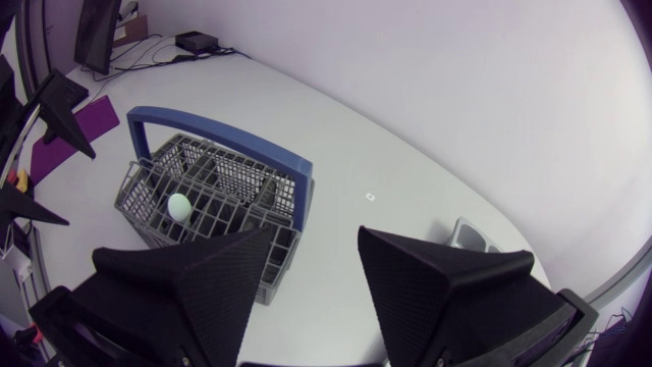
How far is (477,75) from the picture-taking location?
42.3cm

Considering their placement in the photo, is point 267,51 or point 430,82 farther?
point 267,51

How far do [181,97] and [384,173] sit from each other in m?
0.588

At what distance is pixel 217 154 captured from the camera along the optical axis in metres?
0.283

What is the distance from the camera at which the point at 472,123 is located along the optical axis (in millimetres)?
491

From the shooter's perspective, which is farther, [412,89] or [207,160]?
[412,89]

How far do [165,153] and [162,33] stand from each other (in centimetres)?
165.0

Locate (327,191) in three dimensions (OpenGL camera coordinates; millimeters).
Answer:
(21, -37, -443)

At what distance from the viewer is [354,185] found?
1.540 feet

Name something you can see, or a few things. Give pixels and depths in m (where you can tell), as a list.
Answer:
- dark purple mat (76, 126)
- small pale square marker (369, 197): 0.455 m

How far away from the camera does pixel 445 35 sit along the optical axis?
1.372 ft

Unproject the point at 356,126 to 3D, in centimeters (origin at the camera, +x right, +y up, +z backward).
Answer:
(10.8, 12.3, -62.1)

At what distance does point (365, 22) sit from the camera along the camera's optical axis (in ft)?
1.710

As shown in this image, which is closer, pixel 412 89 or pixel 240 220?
pixel 240 220

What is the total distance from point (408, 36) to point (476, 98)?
0.755 feet

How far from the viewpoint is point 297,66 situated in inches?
28.77

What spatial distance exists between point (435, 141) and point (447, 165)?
0.270ft

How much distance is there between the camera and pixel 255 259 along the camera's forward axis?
95mm
